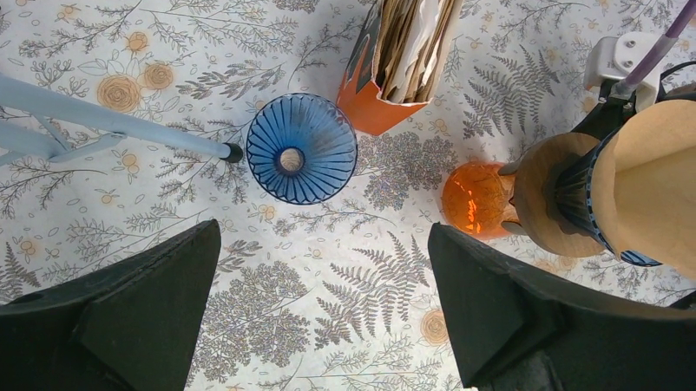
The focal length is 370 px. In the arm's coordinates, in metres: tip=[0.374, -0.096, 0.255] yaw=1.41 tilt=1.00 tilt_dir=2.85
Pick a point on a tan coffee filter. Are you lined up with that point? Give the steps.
Tan coffee filter: at (643, 179)
Spot straight below the gripper: (280, 230)
Offset right in the picture: about 0.249 m
Offset up in the picture: about 0.037 m
Picture right, in the arm's axes = (cos(yaw), sin(yaw)) = (cos(1.41), sin(1.41)) = (0.160, 0.987)
Picture up, in the arm's axes = (-sin(yaw), cos(yaw)) = (-0.987, 0.160)
Move = offset right * picture right + offset up * picture up = 0.249 * (0.160, 0.987) + 0.037 * (-0.987, 0.160) = (0.003, 0.252) m
New position = tip + move = (0.374, -0.096) + (0.003, 0.252) = (0.377, 0.156) m
Distance to move = sqrt(0.003^2 + 0.252^2) = 0.252 m
Lined up (within 0.02 m)? 0.252 >= 0.02, so no
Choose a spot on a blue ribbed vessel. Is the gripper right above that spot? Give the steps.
Blue ribbed vessel: at (301, 140)
Spot straight below the gripper: (280, 230)
Offset right in the picture: about 0.018 m
Offset up in the picture: about 0.090 m
Picture right, in the arm's axes = (cos(yaw), sin(yaw)) = (cos(1.41), sin(1.41)) = (0.160, 0.987)
Picture up, in the arm's axes = (-sin(yaw), cos(yaw)) = (-0.987, 0.160)
Move = offset right * picture right + offset up * picture up = 0.018 * (0.160, 0.987) + 0.090 * (-0.987, 0.160) = (-0.086, 0.032) m
New position = tip + move = (0.374, -0.096) + (-0.086, 0.032) = (0.288, -0.064) m
Distance to move = sqrt((-0.086)^2 + 0.032^2) = 0.092 m
Lined up (within 0.02 m)? 0.092 >= 0.02, so no
